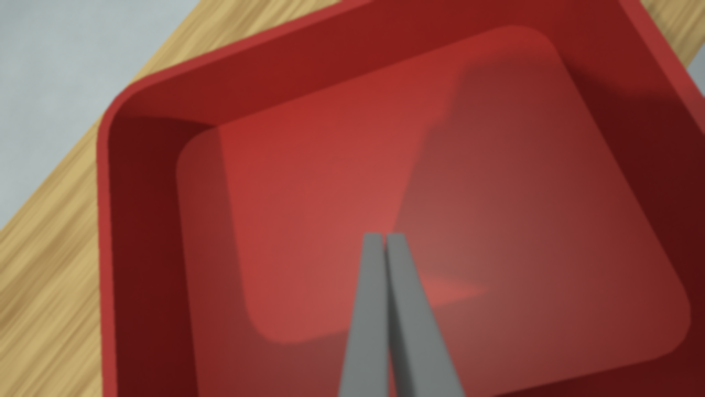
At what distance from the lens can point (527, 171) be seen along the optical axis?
140 mm

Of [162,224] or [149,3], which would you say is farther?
[149,3]

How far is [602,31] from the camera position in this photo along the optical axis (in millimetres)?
121

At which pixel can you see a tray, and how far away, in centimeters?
[434,147], 15.1 centimeters

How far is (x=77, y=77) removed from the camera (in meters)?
0.21

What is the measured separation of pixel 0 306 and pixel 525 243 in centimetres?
25.0

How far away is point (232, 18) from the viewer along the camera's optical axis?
0.20 meters

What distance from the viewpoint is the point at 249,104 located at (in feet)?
0.55

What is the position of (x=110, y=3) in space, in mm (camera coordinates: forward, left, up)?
(222, 152, 122)

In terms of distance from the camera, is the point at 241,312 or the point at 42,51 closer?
the point at 241,312

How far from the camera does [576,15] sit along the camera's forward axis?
5.16 inches

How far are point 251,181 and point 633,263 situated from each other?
6.09 inches

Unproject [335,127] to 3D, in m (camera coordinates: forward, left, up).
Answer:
(0.163, 0.008, 0.033)

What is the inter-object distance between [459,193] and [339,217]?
0.166 feet

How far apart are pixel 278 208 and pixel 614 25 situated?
0.14 metres

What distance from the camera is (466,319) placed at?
0.13 metres

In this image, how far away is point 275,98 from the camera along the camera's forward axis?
16.7 cm
